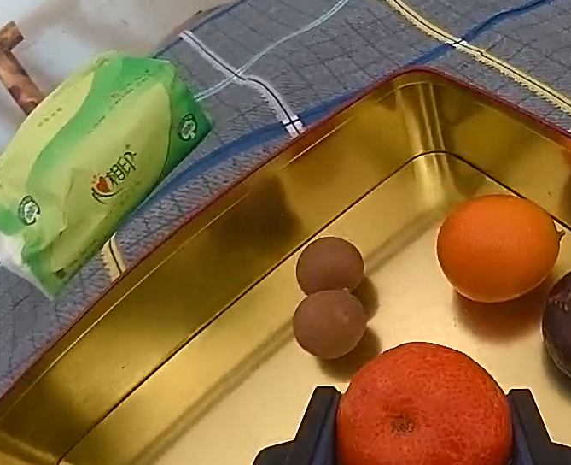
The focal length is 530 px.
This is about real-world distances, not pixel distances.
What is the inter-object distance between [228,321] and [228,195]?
0.057 metres

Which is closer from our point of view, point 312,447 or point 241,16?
point 312,447

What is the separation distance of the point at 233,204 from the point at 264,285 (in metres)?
0.043

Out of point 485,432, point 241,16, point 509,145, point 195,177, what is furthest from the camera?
point 241,16

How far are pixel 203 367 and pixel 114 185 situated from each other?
0.368 feet

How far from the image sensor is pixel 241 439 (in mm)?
183

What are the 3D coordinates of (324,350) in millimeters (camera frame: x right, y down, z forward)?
(13, 40, 177)

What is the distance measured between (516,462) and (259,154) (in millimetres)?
199

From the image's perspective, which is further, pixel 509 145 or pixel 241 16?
pixel 241 16

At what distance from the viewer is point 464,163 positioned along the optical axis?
0.698ft

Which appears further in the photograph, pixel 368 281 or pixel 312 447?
pixel 368 281

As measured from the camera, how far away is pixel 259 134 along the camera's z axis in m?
0.265

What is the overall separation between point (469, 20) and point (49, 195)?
26.1 centimetres

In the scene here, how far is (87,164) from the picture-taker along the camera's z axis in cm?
25.7

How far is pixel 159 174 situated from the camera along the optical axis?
288mm

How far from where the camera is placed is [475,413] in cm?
9.2

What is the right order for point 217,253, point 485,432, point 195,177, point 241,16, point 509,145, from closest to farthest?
point 485,432, point 509,145, point 217,253, point 195,177, point 241,16

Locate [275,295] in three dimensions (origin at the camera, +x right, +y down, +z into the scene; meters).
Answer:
(-0.004, 0.025, 0.216)

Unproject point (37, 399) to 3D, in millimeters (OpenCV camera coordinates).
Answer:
(-100, 61, 183)

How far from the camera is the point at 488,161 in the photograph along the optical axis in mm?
197

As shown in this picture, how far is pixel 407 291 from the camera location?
194mm

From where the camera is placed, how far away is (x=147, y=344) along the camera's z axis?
203 mm
